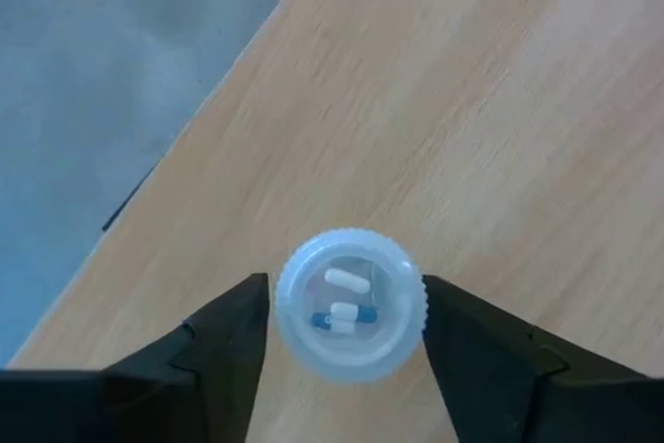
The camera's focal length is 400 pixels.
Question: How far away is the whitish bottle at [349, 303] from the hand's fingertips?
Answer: I'd put it at 3.0 cm.

